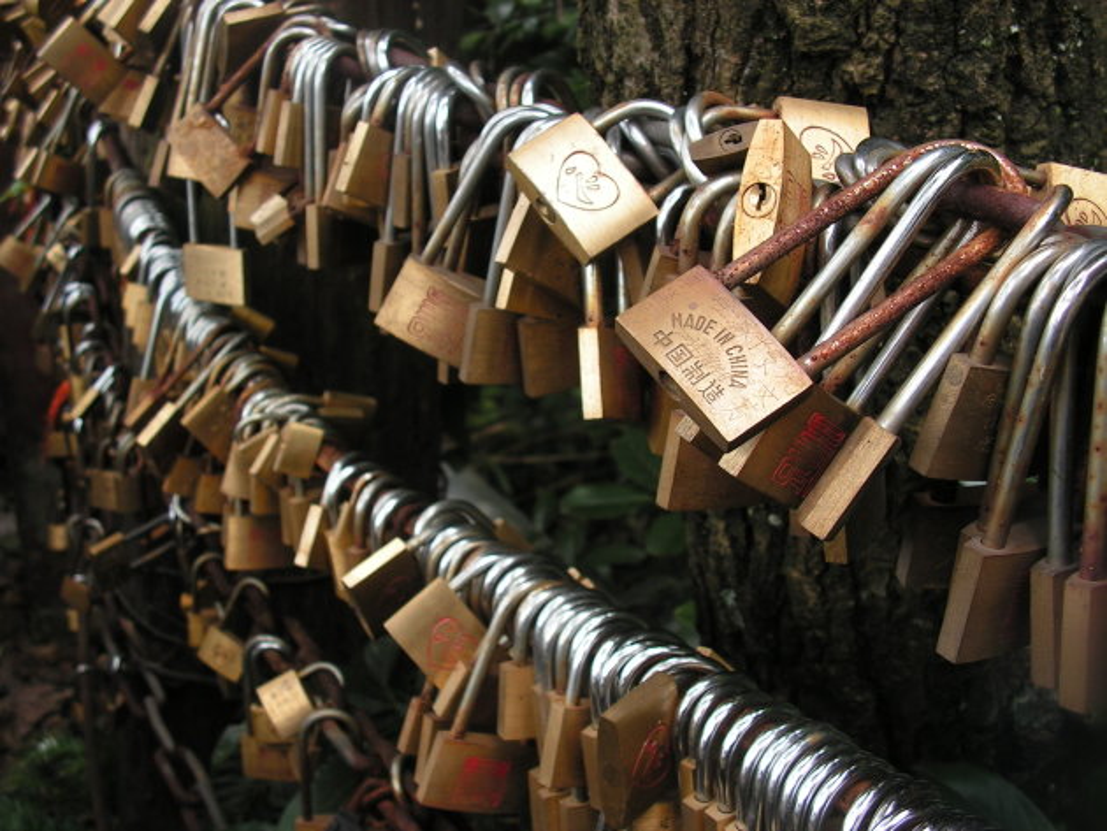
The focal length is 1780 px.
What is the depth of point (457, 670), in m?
0.59
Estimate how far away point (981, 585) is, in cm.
43.8
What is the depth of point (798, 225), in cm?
45.1
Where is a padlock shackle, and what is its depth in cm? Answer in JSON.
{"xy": [842, 209], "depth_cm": 45.2}
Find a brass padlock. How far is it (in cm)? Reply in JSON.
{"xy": [912, 392], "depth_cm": 44.2}
